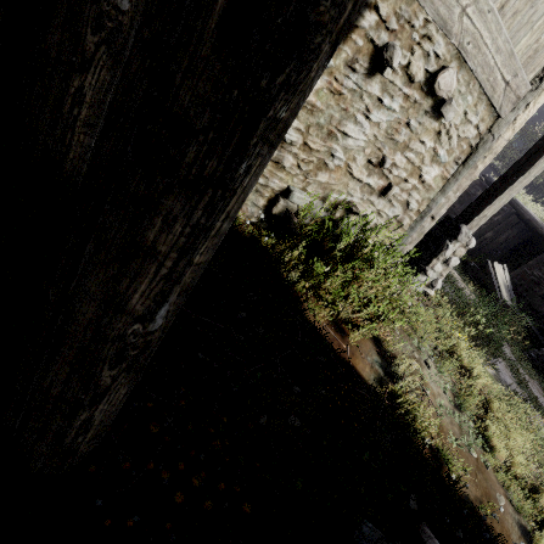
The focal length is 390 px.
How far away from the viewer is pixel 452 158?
5.34 m

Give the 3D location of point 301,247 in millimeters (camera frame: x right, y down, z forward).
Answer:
(327, -247, 4433)

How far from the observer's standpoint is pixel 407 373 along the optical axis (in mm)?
4165

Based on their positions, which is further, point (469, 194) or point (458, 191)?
point (469, 194)

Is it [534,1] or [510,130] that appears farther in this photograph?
[510,130]

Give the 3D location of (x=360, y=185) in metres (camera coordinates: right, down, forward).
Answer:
(1.07, -1.01, 4.87)

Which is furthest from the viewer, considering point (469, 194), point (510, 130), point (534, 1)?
point (469, 194)

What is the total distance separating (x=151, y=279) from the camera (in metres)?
1.16

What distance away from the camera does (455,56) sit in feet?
13.9

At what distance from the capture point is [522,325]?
11485mm

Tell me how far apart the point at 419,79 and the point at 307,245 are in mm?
2020

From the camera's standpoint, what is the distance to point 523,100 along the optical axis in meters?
5.11

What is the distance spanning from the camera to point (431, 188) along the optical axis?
5546 mm

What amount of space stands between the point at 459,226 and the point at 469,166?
53.7 inches

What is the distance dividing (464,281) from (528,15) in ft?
26.3

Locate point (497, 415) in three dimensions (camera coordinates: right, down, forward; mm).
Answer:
(3093, 1990, 5167)

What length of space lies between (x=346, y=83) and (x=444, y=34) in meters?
1.08

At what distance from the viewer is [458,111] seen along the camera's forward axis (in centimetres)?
480

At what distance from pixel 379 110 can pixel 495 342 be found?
5.46m

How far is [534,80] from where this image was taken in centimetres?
502

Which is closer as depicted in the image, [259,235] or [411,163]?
[259,235]

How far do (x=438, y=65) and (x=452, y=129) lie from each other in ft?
3.18

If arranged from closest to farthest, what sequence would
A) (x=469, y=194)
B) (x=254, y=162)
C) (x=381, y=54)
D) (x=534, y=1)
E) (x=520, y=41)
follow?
(x=254, y=162), (x=381, y=54), (x=534, y=1), (x=520, y=41), (x=469, y=194)
